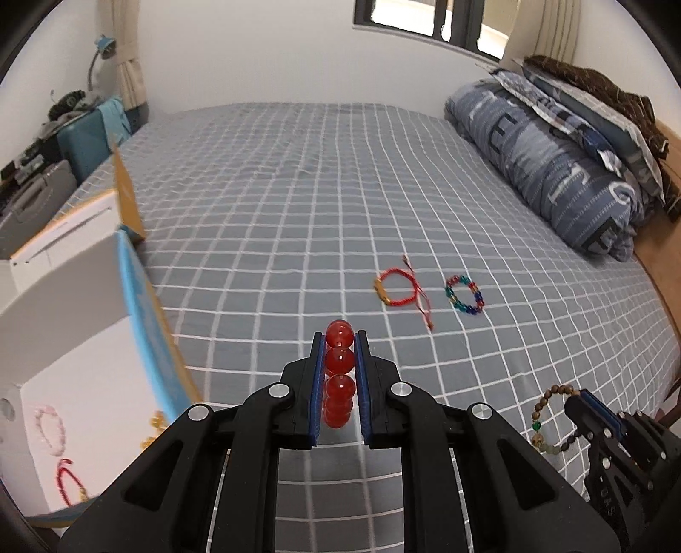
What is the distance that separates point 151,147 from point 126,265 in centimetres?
83.9

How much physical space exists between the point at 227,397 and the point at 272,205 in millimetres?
355

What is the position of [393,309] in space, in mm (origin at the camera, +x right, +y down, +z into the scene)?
(67, 38, 316)

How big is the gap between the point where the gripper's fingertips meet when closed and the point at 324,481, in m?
0.150

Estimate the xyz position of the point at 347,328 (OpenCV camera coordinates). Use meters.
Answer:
(0.004, 0.024, 0.126)

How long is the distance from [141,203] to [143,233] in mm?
173

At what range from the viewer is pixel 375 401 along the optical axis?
0.239 feet

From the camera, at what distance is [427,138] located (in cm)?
82.5

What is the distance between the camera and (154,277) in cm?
31.3

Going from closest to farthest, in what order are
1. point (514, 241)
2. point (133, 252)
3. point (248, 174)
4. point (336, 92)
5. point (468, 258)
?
point (133, 252) → point (468, 258) → point (514, 241) → point (248, 174) → point (336, 92)

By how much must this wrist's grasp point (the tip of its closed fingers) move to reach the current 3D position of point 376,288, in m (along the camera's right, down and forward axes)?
(0.049, -0.023, 0.204)

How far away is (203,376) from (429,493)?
259 mm

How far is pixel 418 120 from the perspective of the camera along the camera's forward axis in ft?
2.979

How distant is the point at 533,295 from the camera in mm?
353

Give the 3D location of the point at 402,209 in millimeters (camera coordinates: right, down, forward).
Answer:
(127, -141, 502)

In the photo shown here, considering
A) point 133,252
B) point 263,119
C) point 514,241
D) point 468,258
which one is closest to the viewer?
point 133,252

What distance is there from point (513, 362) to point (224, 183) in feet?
2.095

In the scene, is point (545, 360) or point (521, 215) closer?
point (545, 360)

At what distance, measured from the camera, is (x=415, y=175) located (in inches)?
25.09

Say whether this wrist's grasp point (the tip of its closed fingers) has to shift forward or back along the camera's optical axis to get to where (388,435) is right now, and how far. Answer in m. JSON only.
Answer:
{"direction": "back", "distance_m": 0.069}

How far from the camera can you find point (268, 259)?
364mm

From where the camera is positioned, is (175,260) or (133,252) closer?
(133,252)

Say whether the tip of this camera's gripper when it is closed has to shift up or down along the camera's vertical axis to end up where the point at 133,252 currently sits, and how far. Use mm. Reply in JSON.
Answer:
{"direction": "up", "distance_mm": 63}

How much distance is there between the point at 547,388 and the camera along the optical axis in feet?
0.793

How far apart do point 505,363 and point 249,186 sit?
56.8 cm

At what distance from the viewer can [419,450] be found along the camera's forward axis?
51 mm
